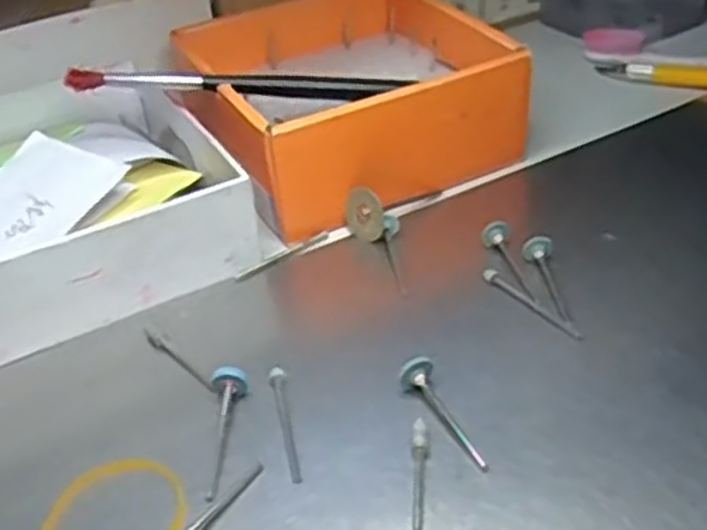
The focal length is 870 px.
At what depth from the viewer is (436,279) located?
0.32 meters

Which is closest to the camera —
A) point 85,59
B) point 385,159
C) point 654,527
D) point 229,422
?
point 654,527

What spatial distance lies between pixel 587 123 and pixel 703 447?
21.6 cm

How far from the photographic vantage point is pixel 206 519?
0.24 m

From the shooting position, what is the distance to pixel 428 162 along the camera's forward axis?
0.35 m

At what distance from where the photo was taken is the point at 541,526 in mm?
228

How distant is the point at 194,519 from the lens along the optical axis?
23.9 centimetres

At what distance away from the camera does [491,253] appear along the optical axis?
1.073 feet

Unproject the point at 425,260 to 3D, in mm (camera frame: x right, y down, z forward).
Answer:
(27, -2, 332)

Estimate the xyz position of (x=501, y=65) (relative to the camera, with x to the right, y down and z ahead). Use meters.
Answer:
(0.059, -0.080, 0.348)

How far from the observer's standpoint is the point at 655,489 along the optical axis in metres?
0.23

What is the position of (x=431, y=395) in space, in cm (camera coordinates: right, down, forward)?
(2.4, 4.0, 26.5)

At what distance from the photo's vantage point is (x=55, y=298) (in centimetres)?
29.7

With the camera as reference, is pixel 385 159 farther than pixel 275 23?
No

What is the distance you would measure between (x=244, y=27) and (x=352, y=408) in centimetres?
21.8

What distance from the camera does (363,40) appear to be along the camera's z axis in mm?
438

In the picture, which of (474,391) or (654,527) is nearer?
(654,527)

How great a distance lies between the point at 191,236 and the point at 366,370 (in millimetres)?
83

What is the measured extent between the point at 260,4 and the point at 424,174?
131 millimetres

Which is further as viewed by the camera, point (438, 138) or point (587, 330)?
point (438, 138)

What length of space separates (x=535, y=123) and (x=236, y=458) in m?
0.25

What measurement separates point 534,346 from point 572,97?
0.641ft

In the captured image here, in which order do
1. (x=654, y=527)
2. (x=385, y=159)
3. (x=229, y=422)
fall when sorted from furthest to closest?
(x=385, y=159)
(x=229, y=422)
(x=654, y=527)
